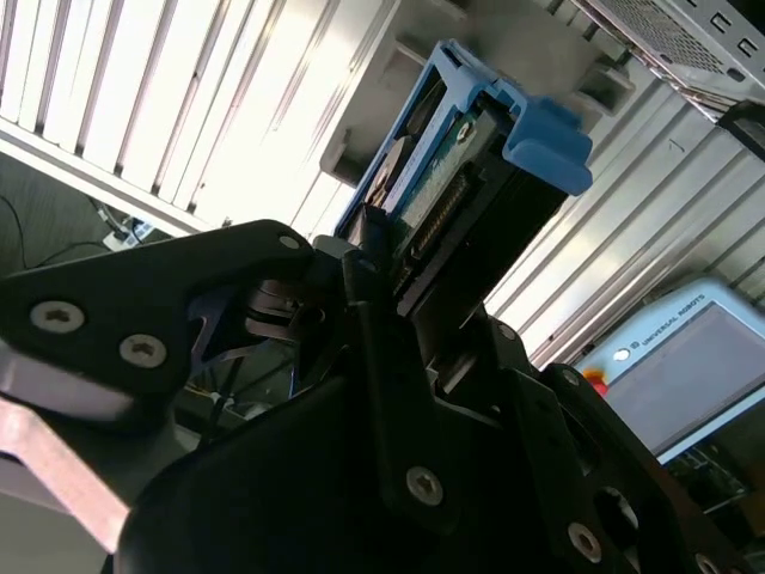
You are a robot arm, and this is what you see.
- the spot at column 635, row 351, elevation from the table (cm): 4
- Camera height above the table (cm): 47
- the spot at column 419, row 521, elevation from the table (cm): 43
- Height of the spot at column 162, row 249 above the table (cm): 39
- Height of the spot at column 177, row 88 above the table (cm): 0
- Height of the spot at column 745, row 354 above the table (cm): 3
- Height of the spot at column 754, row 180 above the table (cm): 0
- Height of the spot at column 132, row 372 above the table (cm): 42
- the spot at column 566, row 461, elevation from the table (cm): 41
